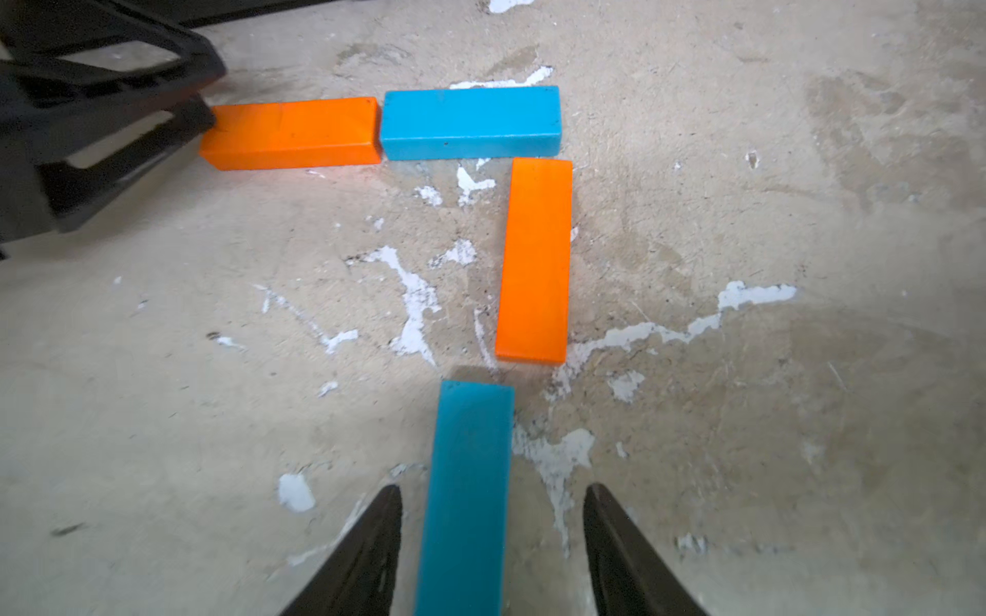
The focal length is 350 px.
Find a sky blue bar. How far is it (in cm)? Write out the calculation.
Pixel: (460, 572)
Opposite edges: (428, 497), (506, 505)
Apparent size = sqrt((506 - 428)^2 + (505 - 497)^2) = 78 px
Actual size: about 2.8 cm
Depth = focal length * actual size / apparent size = 350 * 2.8 / 78 = 12.6 cm
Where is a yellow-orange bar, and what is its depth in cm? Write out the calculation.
Pixel: (532, 326)
Opposite edges: (529, 361), (545, 159)
Apparent size = sqrt((545 - 529)^2 + (361 - 159)^2) = 203 px
Actual size: about 8.9 cm
Depth = focal length * actual size / apparent size = 350 * 8.9 / 203 = 15.3 cm
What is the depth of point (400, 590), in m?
0.13
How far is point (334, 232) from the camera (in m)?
0.17
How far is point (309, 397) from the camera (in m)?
0.15
